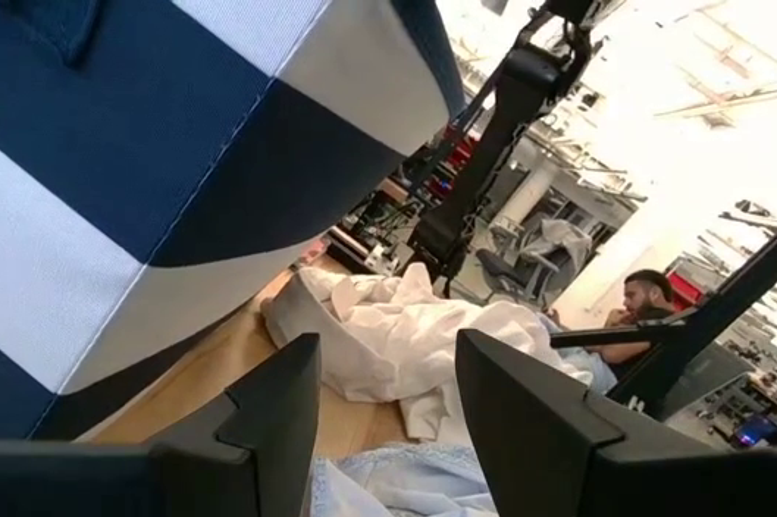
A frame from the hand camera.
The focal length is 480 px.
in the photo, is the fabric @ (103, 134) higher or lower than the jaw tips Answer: Higher.
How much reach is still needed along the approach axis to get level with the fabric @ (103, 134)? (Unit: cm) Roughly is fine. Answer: 4 centimeters.
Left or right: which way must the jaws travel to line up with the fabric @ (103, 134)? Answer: Left.
